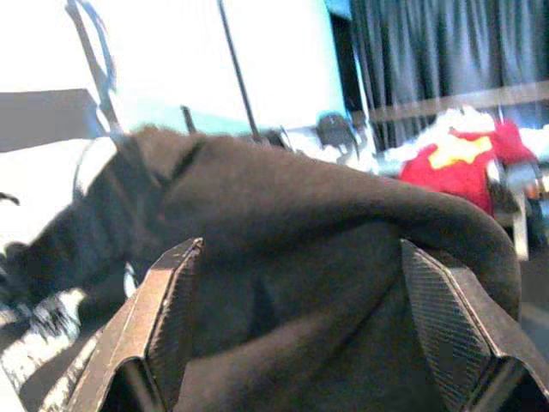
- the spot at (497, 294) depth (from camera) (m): 0.118
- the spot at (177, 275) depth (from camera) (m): 0.082
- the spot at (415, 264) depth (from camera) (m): 0.097
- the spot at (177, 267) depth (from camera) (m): 0.085
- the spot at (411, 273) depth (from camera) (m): 0.102
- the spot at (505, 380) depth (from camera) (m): 0.065
